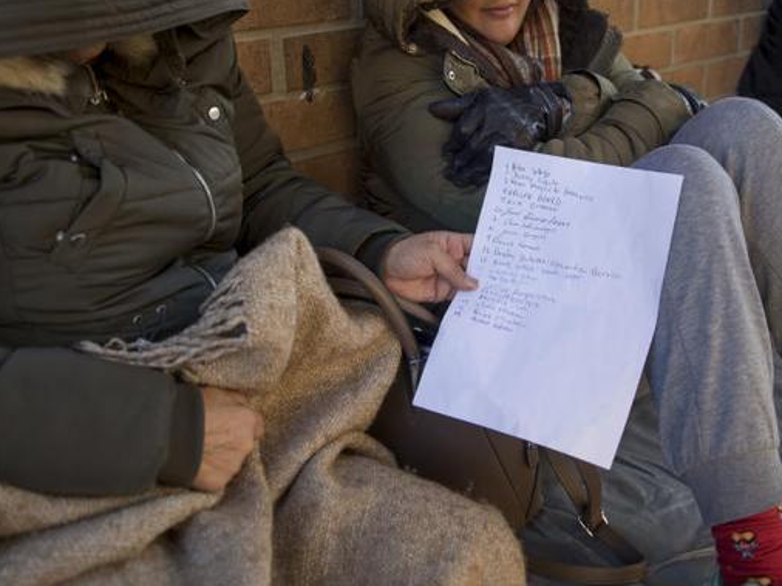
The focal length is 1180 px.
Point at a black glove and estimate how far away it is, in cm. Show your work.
Pixel: (498, 126)
Endpoints: (444, 152), (566, 95)
Apparent size = sqrt((566 - 444)^2 + (152 - 95)^2) = 135 px
Physical size ≈ 16.0 cm
Distance = focal length * physical size / apparent size = 1180 * 16.0 / 135 = 139.9 cm
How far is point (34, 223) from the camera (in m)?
1.054
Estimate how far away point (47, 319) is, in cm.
107.4
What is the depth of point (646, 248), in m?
1.203
